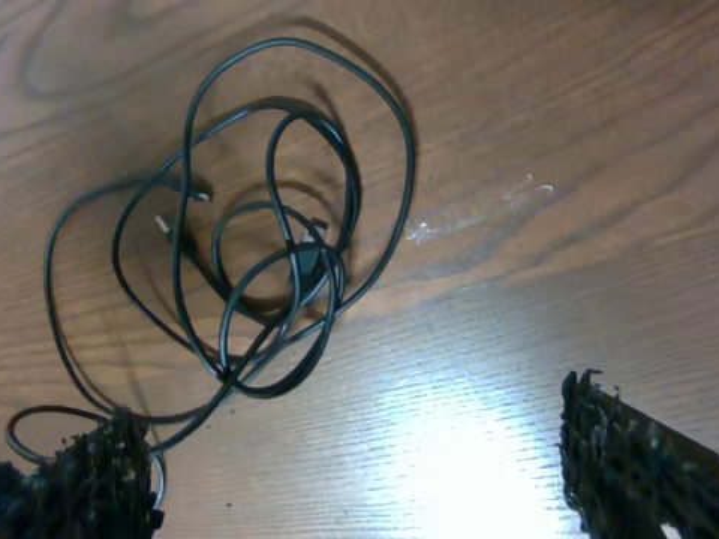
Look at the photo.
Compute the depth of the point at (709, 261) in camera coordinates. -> about 24.3 cm
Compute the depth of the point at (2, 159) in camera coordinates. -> about 38.0 cm
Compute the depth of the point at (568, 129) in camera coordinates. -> about 25.4 cm
